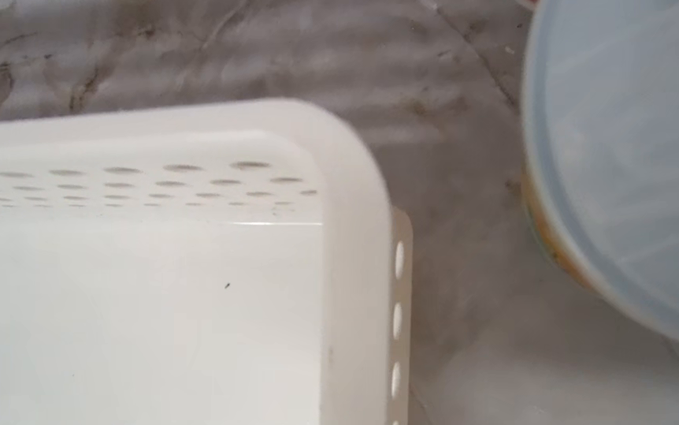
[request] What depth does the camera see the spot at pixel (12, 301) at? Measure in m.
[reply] about 0.216 m
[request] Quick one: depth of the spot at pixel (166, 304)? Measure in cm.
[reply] about 19.2 cm
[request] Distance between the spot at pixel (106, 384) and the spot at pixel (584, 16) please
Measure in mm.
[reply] about 193 mm
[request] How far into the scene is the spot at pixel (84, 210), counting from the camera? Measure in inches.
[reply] about 8.0 in
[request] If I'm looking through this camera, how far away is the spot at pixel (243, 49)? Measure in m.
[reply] about 0.195 m
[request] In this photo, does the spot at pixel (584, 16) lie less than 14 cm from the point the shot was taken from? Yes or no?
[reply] yes
